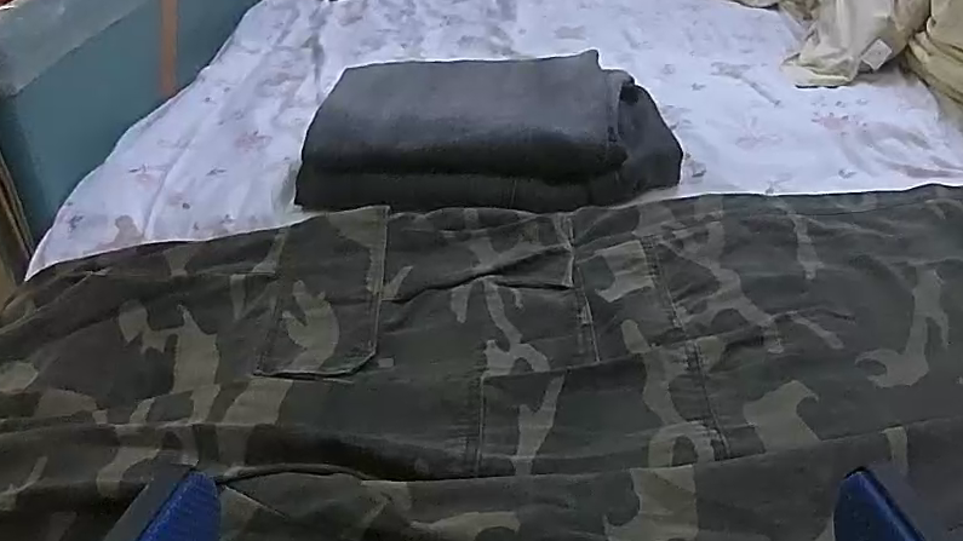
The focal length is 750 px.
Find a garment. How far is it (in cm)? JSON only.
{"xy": [405, 133], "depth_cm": 61.1}
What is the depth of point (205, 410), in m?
0.408
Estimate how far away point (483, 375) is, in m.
0.442
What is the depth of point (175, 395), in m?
0.419
